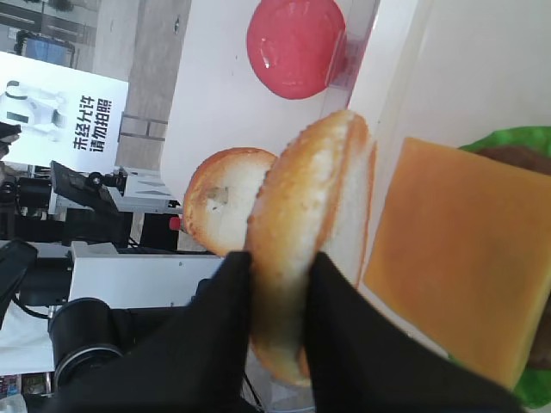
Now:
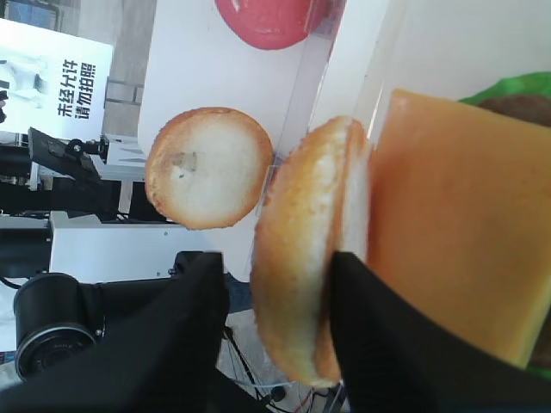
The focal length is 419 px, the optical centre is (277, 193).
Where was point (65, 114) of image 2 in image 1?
[80, 147]
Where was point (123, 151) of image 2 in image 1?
[140, 184]
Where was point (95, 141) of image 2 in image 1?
[113, 174]
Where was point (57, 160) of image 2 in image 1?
[77, 192]
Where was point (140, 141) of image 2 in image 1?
[163, 175]
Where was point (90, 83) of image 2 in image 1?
[106, 118]
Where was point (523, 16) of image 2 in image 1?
[512, 78]
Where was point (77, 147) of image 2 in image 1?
[96, 180]
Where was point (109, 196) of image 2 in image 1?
[121, 227]
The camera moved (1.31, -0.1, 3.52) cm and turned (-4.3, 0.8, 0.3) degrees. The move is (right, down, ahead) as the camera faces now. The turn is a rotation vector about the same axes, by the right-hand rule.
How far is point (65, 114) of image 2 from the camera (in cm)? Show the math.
In image 1: (80, 147)
Lens distortion: small
Corrected for the turn = (80, 147) rotated by (4.3, -0.8, -0.3) degrees = (70, 115)
Shift in x = 70 - 65 = 5 px, too small to triangulate
Depth by eye ≈ 266.8 cm
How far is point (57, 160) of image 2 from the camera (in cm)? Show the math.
In image 1: (77, 192)
Lens distortion: small
Corrected for the turn = (77, 192) rotated by (4.3, -0.8, -0.3) degrees = (69, 161)
Shift in x = 69 - 57 = 12 px
Pixels from centre = 69 - 277 = -208 px
Depth = (focal length · move right - pixels from centre · move ahead) / shift = (419 · 1.31 - (-208) · 3.52) / 12 = (548.89 - (-732.16)) / 12 = 1281.05 / 12 = 106.8 cm
